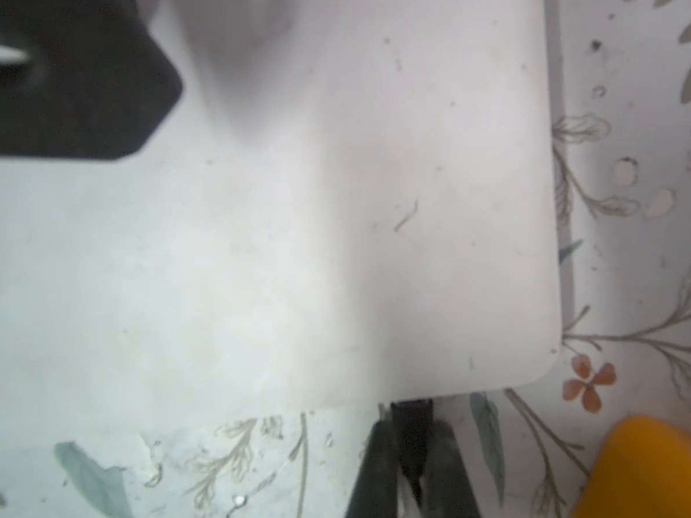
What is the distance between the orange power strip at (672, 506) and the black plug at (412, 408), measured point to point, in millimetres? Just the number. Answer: 57
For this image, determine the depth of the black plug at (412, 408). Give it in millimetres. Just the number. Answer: 98
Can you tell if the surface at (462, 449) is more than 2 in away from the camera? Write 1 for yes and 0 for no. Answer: 1
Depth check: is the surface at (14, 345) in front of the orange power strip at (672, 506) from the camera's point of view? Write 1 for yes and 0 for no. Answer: 0
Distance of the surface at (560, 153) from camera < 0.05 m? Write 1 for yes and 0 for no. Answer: 0
